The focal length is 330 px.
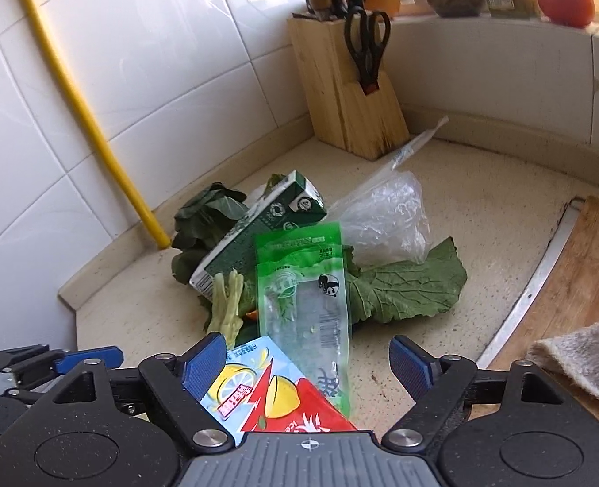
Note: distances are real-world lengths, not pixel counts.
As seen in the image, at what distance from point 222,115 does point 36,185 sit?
30.2 centimetres

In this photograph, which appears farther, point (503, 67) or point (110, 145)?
point (110, 145)

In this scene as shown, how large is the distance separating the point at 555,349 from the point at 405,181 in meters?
0.174

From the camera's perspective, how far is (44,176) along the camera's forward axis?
0.354m

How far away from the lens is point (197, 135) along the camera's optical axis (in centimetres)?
47.3

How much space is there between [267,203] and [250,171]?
283mm

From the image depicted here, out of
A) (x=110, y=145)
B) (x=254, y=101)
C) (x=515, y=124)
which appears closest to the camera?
(x=515, y=124)

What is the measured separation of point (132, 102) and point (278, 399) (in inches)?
16.99

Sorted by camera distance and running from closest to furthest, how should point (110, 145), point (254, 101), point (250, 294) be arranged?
point (250, 294) → point (110, 145) → point (254, 101)

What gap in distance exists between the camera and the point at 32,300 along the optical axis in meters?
0.374

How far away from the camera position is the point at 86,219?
407mm

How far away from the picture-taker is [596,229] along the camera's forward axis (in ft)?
0.639

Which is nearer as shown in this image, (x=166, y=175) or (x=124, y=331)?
(x=124, y=331)

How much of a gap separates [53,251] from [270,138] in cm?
39.1

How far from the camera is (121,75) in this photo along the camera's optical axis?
372 mm

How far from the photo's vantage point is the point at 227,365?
7.36 inches

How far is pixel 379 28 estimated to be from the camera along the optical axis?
1.149 ft

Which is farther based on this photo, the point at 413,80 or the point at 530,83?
the point at 413,80

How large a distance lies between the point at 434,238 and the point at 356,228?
93mm

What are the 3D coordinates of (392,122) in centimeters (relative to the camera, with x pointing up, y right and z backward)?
(17.0, 12.8, -42.7)

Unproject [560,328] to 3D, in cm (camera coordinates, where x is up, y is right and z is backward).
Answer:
(-5.1, 16.7, -15.7)

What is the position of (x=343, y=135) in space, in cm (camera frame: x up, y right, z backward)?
(15.9, 6.4, -46.6)

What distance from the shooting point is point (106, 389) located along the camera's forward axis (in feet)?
0.217
